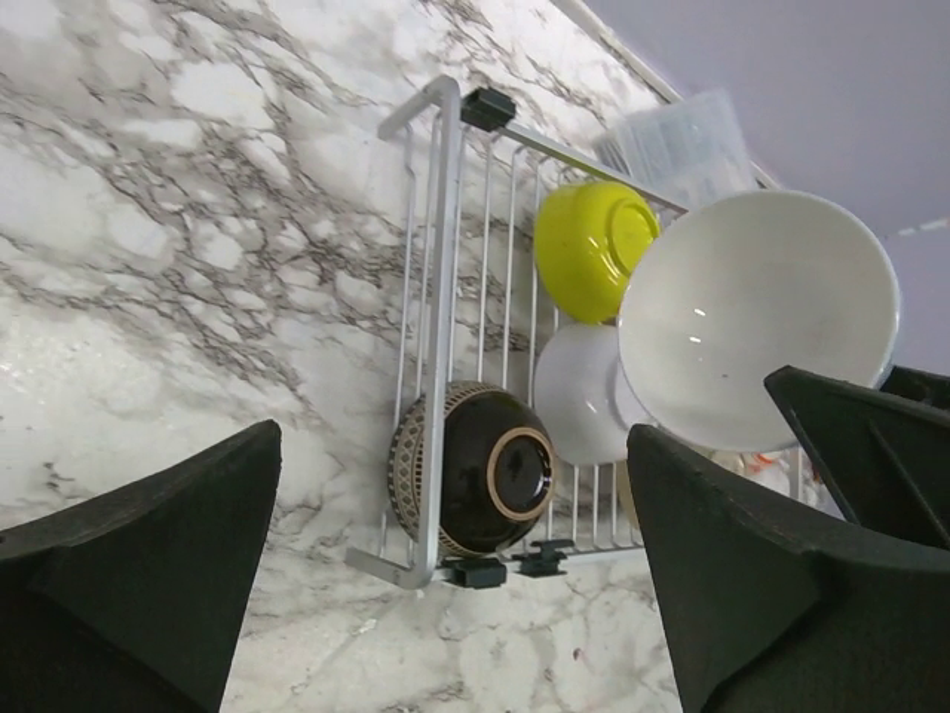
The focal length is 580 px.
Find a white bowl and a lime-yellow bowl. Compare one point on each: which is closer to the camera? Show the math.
White bowl: at (763, 281), depth ≈ 26.0 cm
Lime-yellow bowl: at (595, 229), depth ≈ 41.2 cm
Compare the depths: 26.0 < 41.2
Closer: white bowl
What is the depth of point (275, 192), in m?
0.370
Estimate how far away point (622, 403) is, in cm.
40.2
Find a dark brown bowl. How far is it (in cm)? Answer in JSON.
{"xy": [496, 453], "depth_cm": 32.4}
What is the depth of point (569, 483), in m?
0.503
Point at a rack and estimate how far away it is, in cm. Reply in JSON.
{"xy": [477, 318], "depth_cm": 45.8}
